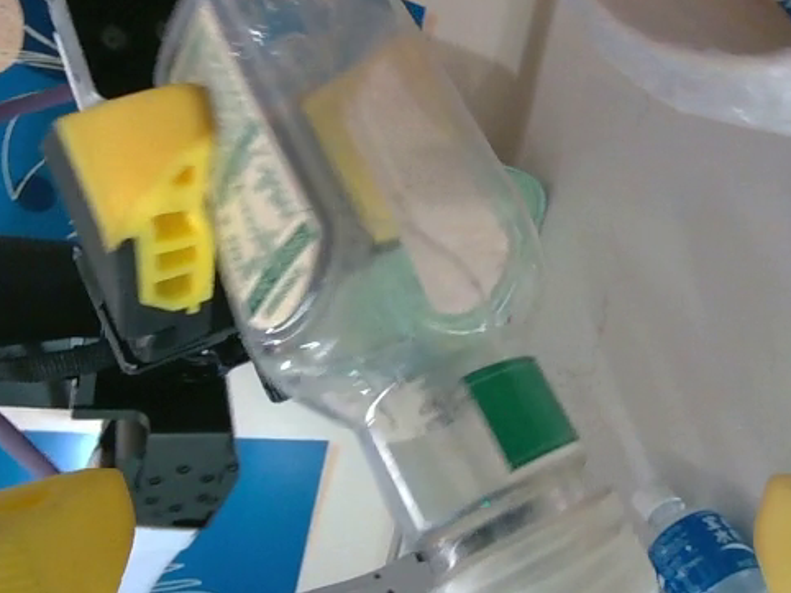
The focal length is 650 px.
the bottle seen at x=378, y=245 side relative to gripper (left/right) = left
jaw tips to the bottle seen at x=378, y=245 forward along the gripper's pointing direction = 39mm
